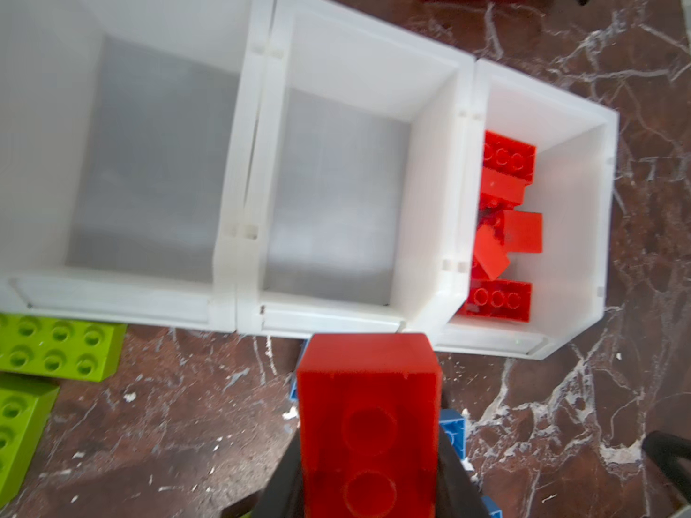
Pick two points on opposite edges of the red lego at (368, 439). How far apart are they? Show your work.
Actual size ≈ 3.0 cm
Edge pixels: (300, 439), (437, 439)
Size in pixels = 437 − 300 = 137 px
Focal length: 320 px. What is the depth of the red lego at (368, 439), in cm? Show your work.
Depth = focal length × actual size ÷ size in pixels = 320 × 3.0 ÷ 137 = 7.0 cm
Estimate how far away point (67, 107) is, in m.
0.18
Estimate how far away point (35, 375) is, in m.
0.20
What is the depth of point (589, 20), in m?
0.33
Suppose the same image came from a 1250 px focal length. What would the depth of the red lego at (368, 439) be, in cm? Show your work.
Depth = focal length × actual size ÷ size in pixels = 1250 × 3.0 ÷ 137 = 27.4 cm
